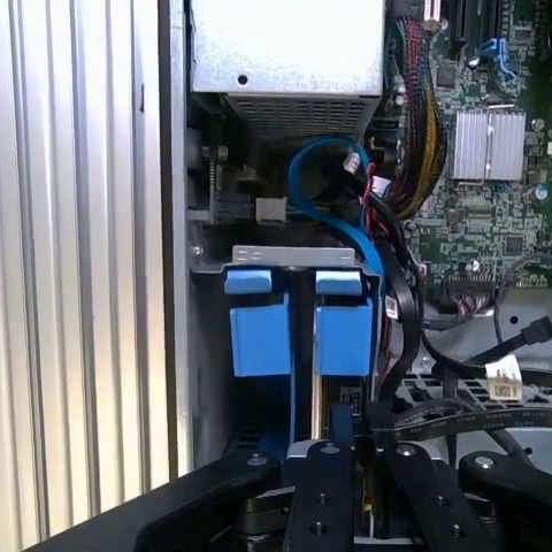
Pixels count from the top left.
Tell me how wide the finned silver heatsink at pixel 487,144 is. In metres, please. about 0.043 metres
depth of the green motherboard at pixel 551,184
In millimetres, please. about 294 millimetres
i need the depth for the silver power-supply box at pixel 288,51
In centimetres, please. about 14.6 centimetres
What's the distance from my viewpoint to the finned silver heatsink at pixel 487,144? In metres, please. about 0.284 metres
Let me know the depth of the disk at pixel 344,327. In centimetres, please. about 16.7 centimetres
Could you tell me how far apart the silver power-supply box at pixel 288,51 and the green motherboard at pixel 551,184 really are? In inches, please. about 8.6 inches
